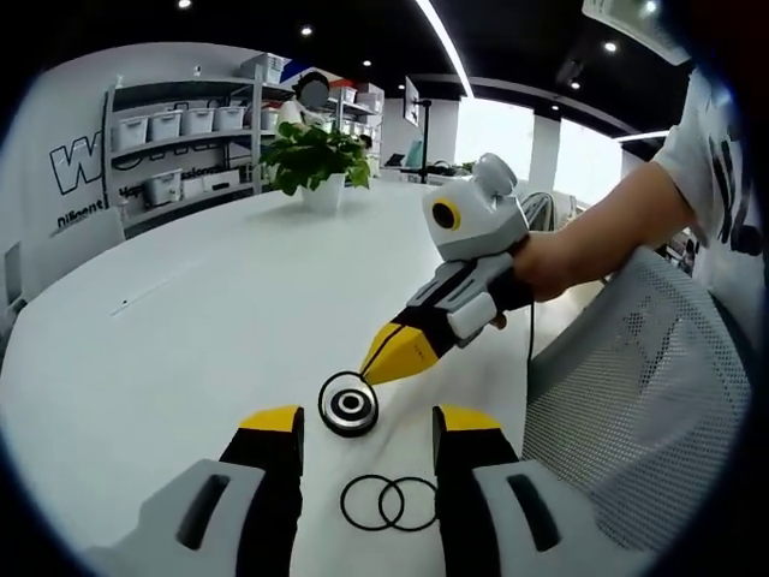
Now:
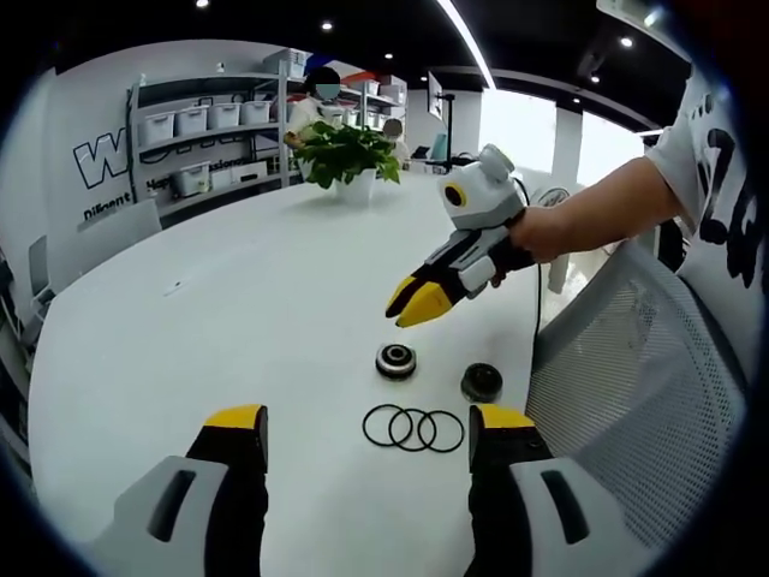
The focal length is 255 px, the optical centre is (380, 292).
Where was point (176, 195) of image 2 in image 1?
[147, 203]
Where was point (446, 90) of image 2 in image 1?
[423, 97]
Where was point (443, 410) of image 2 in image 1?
[414, 476]
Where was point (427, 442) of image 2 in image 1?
[391, 520]
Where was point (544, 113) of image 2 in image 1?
[522, 121]
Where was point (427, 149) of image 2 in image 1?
[402, 157]
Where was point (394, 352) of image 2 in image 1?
[348, 402]
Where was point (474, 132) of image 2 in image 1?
[450, 140]
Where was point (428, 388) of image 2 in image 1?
[393, 448]
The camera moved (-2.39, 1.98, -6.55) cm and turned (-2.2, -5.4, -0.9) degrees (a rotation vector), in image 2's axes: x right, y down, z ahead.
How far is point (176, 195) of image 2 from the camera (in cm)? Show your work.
In image 1: (147, 203)
Lens distortion: too large to triangulate
Depth ≈ 165.4 cm
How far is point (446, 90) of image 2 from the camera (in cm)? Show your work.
In image 1: (423, 97)
Lens distortion: too large to triangulate
Depth ≈ 403.9 cm
